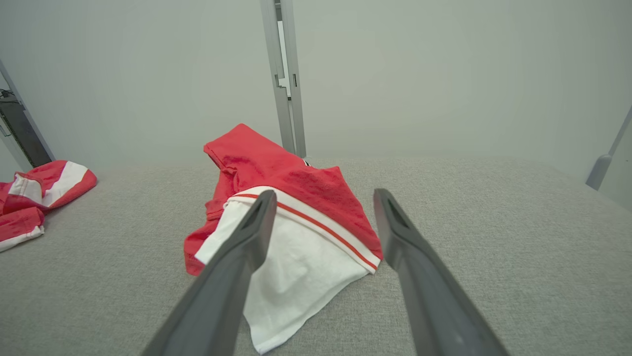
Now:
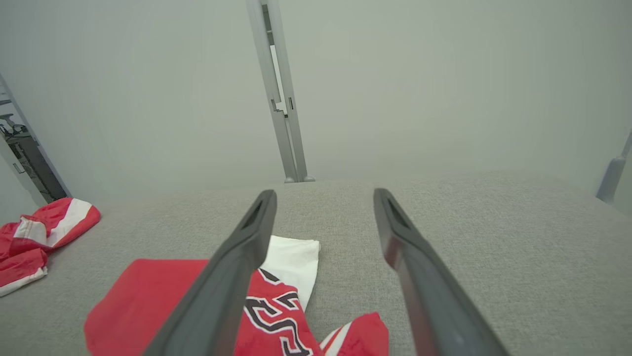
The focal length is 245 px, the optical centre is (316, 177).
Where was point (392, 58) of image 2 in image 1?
[400, 41]
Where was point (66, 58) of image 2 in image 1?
[59, 17]
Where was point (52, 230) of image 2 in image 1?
[47, 191]
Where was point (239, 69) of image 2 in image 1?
[243, 40]
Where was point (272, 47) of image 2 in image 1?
[280, 23]
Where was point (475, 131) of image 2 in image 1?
[474, 121]
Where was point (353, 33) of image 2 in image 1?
[364, 11]
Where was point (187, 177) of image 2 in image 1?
[182, 151]
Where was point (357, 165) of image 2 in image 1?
[357, 148]
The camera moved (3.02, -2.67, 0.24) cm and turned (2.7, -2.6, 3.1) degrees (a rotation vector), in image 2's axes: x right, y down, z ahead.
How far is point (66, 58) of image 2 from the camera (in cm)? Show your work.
In image 1: (59, 17)
Lens distortion: too large to triangulate
Depth by eye ≈ 74.2 cm
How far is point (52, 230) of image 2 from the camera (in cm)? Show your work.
In image 1: (47, 191)
Lens distortion: too large to triangulate
Depth by eye ≈ 40.6 cm
